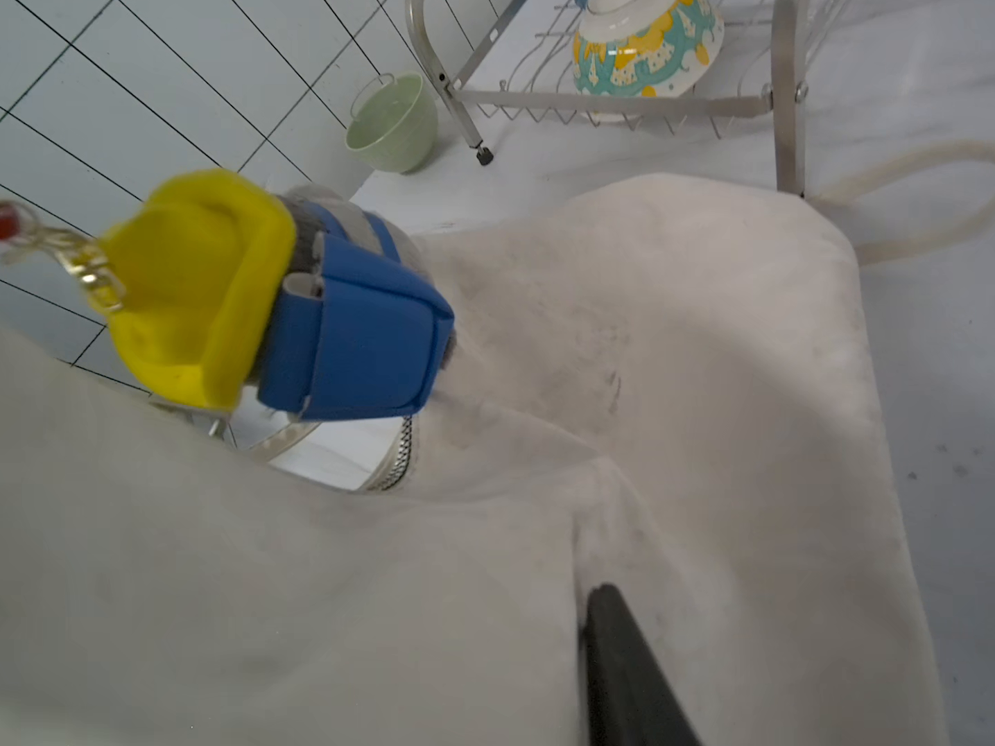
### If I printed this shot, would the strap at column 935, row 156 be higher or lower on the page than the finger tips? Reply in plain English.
The strap at column 935, row 156 is higher in the shot.

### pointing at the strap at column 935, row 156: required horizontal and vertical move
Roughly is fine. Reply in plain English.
Translate 24 centimeters right and 6 centimeters up.

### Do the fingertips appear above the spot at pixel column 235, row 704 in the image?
Yes.

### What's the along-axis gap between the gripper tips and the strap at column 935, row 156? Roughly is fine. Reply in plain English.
24 centimeters ahead.

